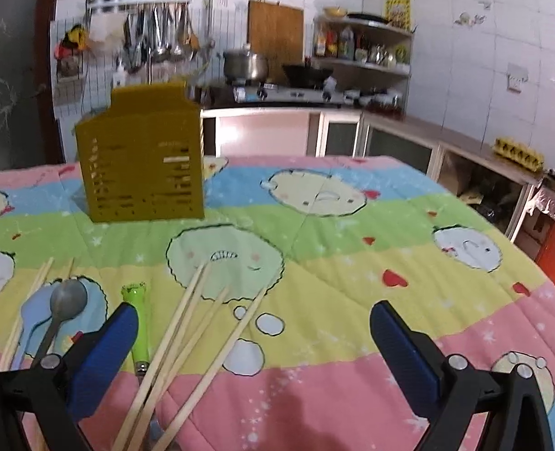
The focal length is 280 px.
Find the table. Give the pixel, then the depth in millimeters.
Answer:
(411, 277), 253 millimeters

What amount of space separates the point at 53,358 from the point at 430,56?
7.305ft

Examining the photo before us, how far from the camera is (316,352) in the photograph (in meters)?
0.187

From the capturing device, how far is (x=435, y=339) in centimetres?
19.3

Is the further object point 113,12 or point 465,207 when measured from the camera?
point 113,12

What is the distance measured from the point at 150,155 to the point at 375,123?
1488mm

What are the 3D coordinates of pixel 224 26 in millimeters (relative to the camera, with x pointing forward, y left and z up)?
(1391, 300, 1226)

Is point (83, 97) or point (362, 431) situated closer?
point (362, 431)

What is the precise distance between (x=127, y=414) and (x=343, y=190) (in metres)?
0.387

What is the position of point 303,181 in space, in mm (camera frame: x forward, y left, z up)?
(432, -40, 68)

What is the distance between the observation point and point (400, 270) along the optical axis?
262 millimetres

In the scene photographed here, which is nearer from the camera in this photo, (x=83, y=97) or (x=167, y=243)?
(x=167, y=243)

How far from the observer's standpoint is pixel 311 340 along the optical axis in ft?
0.643

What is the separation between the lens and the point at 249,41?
1.514 m

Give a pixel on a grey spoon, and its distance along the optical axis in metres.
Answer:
[67,302], 0.180 metres

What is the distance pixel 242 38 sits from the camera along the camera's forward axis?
1.489 meters

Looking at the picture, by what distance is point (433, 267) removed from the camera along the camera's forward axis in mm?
266

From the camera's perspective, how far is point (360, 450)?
12.1 centimetres

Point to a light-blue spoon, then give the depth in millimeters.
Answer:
(35, 322), 161 millimeters

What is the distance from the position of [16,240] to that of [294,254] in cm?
35.1
